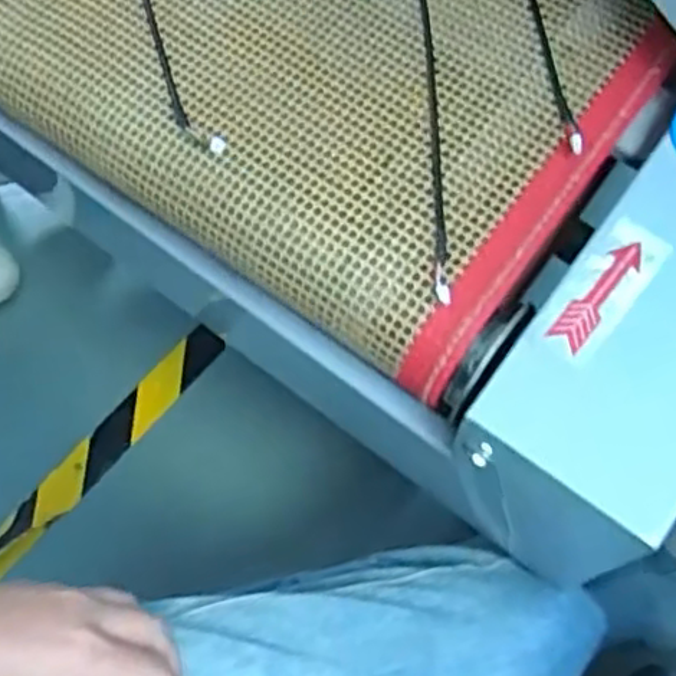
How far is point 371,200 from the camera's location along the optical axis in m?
0.404

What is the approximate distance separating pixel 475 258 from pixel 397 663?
0.204 meters

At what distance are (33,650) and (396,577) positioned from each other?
0.211 metres

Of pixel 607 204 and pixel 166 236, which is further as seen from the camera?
pixel 166 236

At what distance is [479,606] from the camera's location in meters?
0.482

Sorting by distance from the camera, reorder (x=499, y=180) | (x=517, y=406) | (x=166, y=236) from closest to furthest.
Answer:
(x=517, y=406) → (x=499, y=180) → (x=166, y=236)

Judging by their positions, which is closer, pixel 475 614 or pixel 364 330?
pixel 364 330

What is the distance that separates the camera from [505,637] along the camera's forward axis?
0.470m

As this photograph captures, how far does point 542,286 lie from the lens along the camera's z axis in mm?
382

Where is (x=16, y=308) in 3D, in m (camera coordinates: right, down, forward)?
(-0.376, -0.035, 1.043)

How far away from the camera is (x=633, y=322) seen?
14.69 inches

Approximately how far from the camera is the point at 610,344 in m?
0.369

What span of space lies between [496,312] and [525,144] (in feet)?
0.282

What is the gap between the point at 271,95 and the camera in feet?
1.394

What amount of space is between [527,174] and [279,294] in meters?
0.127

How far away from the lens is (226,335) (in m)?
0.984

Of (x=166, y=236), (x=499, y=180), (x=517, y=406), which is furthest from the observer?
(x=166, y=236)

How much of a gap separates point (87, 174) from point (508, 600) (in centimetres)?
31.4

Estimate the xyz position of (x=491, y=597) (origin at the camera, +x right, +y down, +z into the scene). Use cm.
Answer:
(8.0, 13.5, 48.8)

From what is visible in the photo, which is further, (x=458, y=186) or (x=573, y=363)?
(x=458, y=186)

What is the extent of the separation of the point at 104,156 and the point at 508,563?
0.317 m

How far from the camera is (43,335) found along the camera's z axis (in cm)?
102.8

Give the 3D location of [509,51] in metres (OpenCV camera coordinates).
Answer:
(0.085, -0.142, 0.435)
